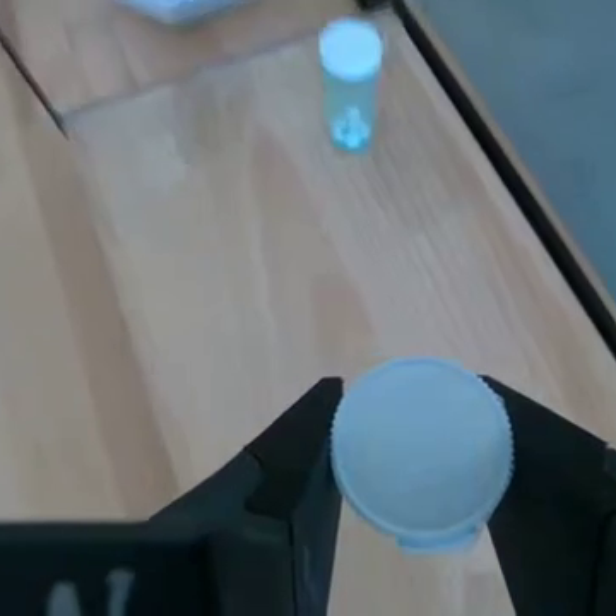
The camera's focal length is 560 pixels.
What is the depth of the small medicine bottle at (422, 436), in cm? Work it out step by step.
True size ≈ 2.9 cm
Edge pixels: (422, 358), (422, 553)
Size in pixels = 553 − 358 = 195 px
Distance = focal length × true size ÷ size in pixels = 560 × 2.9 ÷ 195 = 8.3 cm
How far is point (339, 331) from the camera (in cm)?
25.5
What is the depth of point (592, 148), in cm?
134.8
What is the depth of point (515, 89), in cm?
140.7
